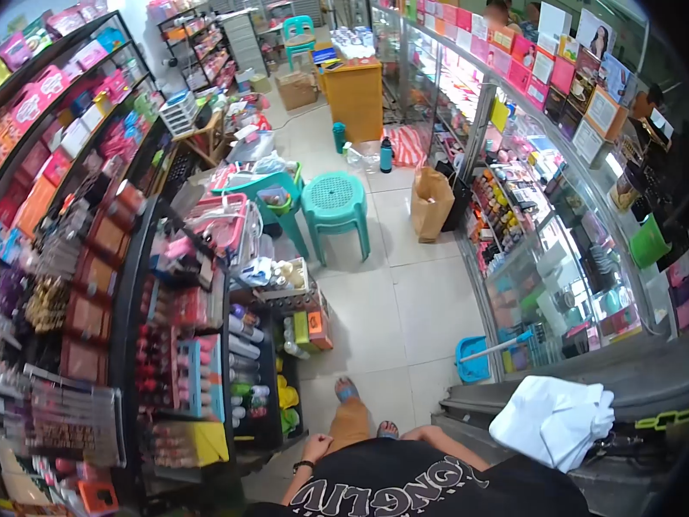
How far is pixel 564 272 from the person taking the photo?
78.2 cm

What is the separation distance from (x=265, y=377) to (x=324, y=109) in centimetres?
244.0

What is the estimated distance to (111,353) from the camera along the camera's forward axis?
0.908 ft

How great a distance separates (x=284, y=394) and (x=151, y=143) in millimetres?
1875

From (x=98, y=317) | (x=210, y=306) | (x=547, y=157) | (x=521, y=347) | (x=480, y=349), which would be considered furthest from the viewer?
(x=480, y=349)

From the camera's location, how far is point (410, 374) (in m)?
1.35

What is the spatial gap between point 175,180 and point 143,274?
189.5 cm

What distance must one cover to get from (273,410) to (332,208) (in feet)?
3.00

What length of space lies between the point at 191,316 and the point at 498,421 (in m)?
0.72

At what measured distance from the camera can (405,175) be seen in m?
1.87

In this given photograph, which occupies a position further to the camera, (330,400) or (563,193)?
(330,400)

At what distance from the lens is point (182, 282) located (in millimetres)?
546

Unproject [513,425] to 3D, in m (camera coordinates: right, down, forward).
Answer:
(0.335, 0.316, 0.357)

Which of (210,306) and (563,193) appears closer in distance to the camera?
(210,306)

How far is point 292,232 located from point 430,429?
3.951 feet

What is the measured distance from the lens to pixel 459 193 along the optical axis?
1381mm

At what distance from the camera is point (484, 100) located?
3.157 feet

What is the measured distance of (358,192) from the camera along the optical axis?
1265mm

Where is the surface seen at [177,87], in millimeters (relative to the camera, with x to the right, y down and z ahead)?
(-1512, -1619, 1720)

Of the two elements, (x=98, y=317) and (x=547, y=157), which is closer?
(x=98, y=317)

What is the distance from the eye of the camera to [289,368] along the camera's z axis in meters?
1.27

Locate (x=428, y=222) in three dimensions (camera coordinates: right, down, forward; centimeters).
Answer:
(49.0, -20.7, 148.1)

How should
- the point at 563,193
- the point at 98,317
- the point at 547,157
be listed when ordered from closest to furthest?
the point at 98,317
the point at 563,193
the point at 547,157
